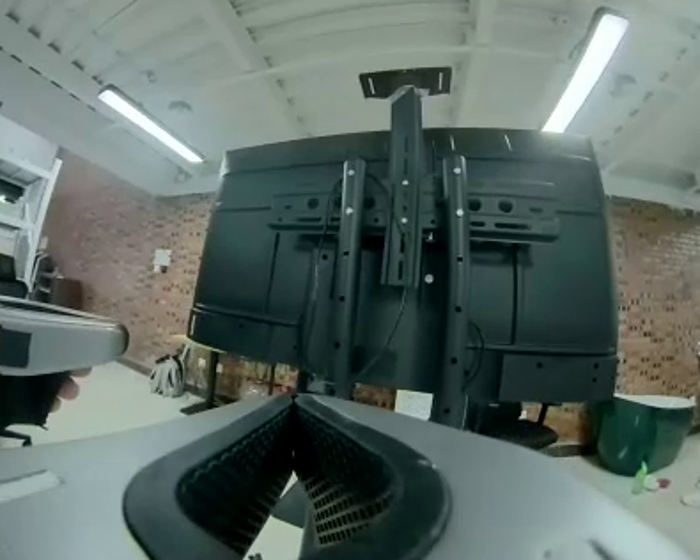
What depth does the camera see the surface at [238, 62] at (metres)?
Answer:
1.371 metres.
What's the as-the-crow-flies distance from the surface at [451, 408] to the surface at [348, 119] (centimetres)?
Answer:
247.0 centimetres.
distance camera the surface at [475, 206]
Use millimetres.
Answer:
543 millimetres.
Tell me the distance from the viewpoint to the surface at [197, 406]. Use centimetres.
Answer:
217.0 centimetres.
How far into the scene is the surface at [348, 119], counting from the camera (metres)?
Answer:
2.242 metres.
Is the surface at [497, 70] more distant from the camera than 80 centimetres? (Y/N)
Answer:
Y.
